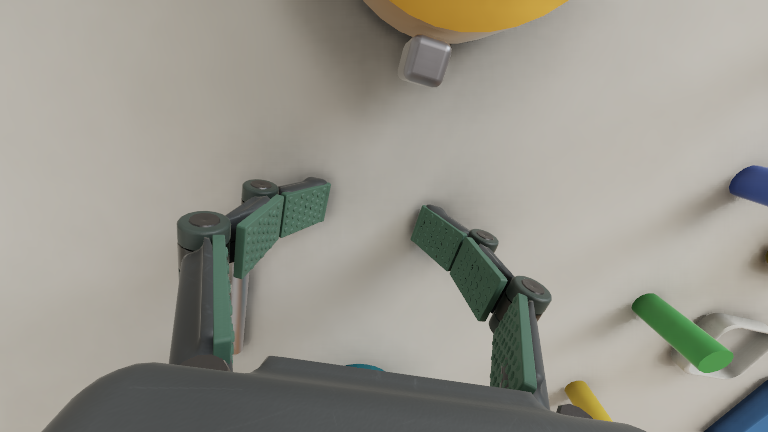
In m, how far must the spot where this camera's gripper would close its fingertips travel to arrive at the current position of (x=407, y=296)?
0.073

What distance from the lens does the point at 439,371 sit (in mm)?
244

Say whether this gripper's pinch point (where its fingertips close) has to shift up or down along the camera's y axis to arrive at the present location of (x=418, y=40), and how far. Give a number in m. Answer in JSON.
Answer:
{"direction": "up", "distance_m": 0.055}

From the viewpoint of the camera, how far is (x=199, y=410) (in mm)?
35

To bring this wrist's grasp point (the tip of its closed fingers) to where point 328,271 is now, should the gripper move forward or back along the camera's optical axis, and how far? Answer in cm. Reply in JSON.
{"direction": "forward", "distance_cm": 2.5}

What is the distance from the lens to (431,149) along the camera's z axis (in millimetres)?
163

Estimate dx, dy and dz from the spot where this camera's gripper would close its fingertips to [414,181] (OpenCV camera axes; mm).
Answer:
(24, -20, 0)

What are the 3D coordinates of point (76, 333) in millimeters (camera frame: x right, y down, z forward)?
(-220, 84, 209)

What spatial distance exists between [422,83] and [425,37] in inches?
0.52

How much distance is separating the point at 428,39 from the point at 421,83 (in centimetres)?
1.3

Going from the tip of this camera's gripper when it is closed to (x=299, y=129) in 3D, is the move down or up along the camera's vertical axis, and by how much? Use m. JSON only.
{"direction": "up", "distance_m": 0.045}

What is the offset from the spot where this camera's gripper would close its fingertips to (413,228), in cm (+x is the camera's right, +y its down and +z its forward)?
(2.5, 0.8, 1.4)

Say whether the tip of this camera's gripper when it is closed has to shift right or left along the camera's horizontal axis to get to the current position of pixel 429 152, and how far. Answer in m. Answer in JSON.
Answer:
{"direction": "right", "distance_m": 0.032}

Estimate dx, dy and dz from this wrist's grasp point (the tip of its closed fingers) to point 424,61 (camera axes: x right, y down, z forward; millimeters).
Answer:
(19, -49, -76)

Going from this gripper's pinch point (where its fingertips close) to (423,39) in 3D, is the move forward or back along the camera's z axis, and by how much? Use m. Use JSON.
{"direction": "back", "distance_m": 0.079}

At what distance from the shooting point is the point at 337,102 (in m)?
0.150

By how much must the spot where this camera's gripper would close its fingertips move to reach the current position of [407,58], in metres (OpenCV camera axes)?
(0.014, -0.051, -0.075)

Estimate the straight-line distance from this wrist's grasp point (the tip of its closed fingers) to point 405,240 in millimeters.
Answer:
31

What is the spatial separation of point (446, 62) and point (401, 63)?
0.020m

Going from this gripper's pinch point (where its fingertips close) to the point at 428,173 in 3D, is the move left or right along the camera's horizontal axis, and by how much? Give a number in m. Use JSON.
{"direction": "right", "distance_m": 0.032}
